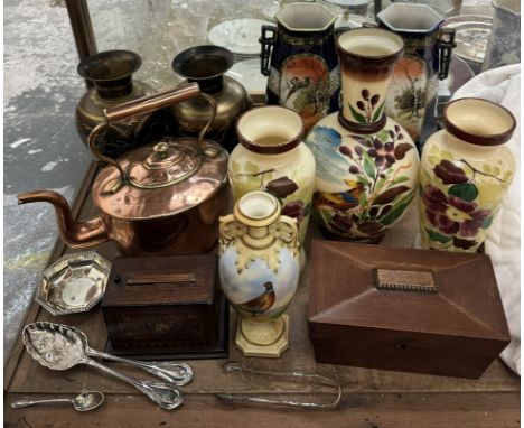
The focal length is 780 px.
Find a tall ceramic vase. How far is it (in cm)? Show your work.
Pixel: (364, 145)
Opposite edges: (359, 241), (368, 28)
Apparent size = sqrt((368 - 359)^2 + (241 - 28)^2) = 213 px
True size ≈ 32.0 cm
Depth = focal length * true size / apparent size = 780 * 32.0 / 213 = 117.2 cm
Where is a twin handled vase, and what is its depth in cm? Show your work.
Pixel: (260, 271)
Opposite edges: (255, 192), (263, 355)
Apparent size = sqrt((263 - 255)^2 + (355 - 192)^2) = 163 px
True size ≈ 22.0 cm
Depth = focal length * true size / apparent size = 780 * 22.0 / 163 = 105.3 cm
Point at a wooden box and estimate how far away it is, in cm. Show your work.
Pixel: (404, 308)
Opposite edges: (310, 295), (507, 328)
Apparent size = sqrt((507 - 310)^2 + (328 - 295)^2) = 200 px
True size ≈ 27.8 cm
Depth = focal length * true size / apparent size = 780 * 27.8 / 200 = 108.4 cm
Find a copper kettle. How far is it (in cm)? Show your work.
Pixel: (152, 191)
Opposite edges: (61, 235), (224, 152)
Apparent size = sqrt((224 - 61)^2 + (235 - 152)^2) = 183 px
True size ≈ 28.3 cm
Depth = focal length * true size / apparent size = 780 * 28.3 / 183 = 120.6 cm
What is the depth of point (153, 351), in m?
1.16
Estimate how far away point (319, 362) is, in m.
1.15
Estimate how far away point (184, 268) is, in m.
1.12
